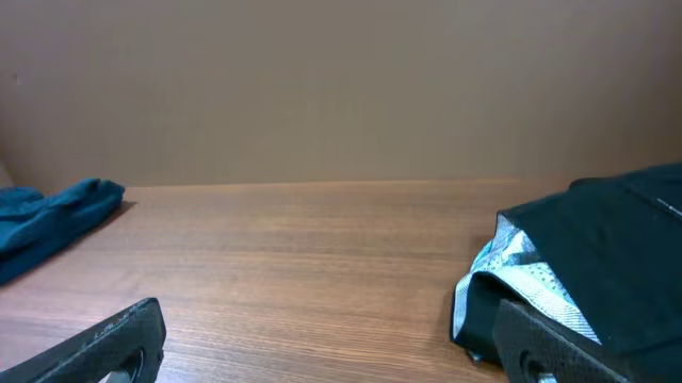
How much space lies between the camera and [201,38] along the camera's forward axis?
585 millimetres

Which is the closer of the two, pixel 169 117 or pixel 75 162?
pixel 169 117

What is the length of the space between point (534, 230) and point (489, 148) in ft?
0.870

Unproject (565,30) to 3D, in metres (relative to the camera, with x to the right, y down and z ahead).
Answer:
(0.309, -0.218, 0.465)

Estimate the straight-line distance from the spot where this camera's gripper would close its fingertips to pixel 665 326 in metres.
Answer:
0.239

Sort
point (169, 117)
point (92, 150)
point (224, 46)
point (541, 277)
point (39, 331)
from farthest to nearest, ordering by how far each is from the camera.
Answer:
point (92, 150) → point (169, 117) → point (224, 46) → point (39, 331) → point (541, 277)

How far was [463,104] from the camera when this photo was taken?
1.778ft

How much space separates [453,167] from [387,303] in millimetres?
323

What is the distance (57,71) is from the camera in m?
0.685

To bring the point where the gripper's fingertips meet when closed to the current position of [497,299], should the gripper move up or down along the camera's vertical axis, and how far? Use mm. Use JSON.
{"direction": "down", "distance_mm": 58}

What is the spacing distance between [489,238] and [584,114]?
261 mm

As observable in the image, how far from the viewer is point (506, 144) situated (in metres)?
0.556

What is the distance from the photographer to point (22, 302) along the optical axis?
0.438 meters

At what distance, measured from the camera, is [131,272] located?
1.529 feet

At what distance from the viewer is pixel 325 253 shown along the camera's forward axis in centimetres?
44.7

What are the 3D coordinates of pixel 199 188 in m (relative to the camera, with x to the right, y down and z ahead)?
(-0.286, -0.003, 0.715)

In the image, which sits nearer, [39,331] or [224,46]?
[39,331]

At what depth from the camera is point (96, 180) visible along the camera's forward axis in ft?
2.073

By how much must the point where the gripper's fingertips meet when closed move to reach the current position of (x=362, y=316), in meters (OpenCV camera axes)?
(0.025, 0.091, 0.248)

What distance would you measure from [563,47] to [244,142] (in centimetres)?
53.6

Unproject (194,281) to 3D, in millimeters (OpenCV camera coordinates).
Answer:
(-179, 114, 430)

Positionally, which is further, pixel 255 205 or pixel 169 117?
pixel 169 117

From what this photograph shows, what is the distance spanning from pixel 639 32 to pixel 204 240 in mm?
662

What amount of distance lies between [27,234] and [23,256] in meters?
0.033

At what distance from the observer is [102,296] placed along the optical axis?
16.84 inches

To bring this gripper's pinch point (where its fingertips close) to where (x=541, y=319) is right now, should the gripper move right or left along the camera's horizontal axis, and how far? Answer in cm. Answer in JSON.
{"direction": "right", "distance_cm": 4.8}

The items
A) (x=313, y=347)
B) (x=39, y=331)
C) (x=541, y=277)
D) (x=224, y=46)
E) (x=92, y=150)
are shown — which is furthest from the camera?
(x=92, y=150)
